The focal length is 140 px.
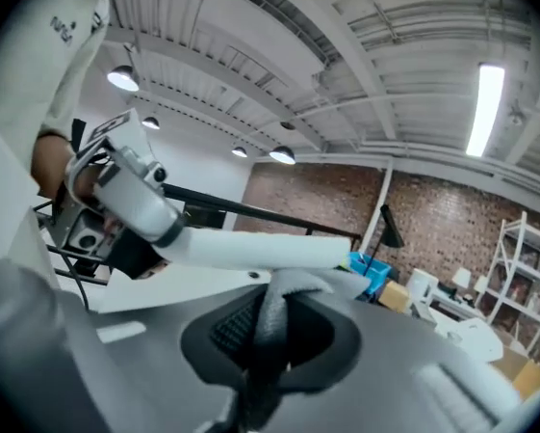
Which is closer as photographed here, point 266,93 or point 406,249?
point 406,249

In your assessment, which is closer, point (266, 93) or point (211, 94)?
point (266, 93)

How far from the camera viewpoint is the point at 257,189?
563.6 cm

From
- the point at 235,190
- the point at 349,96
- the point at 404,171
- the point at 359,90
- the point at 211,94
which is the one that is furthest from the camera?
the point at 235,190

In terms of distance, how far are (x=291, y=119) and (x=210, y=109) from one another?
249.9cm

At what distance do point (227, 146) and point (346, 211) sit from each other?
4956mm

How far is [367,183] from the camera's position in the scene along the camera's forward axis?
245.1 cm

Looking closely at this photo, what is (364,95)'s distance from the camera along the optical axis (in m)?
1.43

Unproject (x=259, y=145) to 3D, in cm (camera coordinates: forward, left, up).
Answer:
(544.5, 44.3, 286.6)

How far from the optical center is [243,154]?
4.58 meters

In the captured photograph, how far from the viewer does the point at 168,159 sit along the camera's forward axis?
4339 mm

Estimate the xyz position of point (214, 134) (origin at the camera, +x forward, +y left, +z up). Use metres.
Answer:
(4.853, 2.137, 3.081)

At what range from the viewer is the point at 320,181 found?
3365 mm

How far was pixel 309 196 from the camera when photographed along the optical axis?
11.657ft

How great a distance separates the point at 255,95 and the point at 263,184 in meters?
3.43

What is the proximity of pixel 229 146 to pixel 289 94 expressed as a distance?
3873mm

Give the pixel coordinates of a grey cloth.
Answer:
[275, 308]

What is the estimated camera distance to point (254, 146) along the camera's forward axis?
587.0cm
